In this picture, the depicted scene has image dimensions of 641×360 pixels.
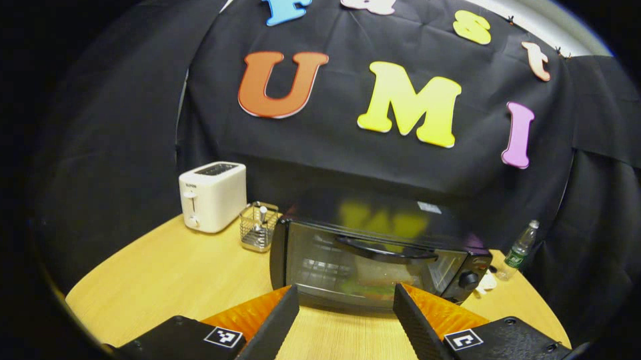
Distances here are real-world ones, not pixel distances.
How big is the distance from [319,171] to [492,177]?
0.590 m

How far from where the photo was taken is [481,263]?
0.213 metres

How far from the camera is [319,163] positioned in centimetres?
64.6

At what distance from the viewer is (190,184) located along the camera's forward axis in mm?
430

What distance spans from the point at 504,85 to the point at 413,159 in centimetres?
53.4

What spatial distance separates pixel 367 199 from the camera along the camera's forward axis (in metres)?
0.410

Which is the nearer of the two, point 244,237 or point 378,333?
point 378,333

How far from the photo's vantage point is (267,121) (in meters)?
0.653

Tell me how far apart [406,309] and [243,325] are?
9.6 cm

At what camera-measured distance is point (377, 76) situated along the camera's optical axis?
1.920 ft

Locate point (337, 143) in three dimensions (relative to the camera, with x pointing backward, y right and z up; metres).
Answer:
(-0.630, 0.048, 0.124)

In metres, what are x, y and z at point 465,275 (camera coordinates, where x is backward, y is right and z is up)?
(-0.219, 0.201, -0.152)

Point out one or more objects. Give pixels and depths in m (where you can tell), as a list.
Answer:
- water bottle [521,251]
- wooden table [162,280]
- black electric oven [368,266]: 0.257 m
- white toaster [213,195]: 0.446 m
- small wire basket [257,226]

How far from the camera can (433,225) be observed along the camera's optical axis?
311 millimetres

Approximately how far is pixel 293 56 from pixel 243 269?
72.6 cm

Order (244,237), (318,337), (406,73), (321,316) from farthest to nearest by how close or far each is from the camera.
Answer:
(406,73)
(244,237)
(321,316)
(318,337)

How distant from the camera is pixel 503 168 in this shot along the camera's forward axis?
53.8 cm

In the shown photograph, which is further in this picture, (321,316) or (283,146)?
(283,146)
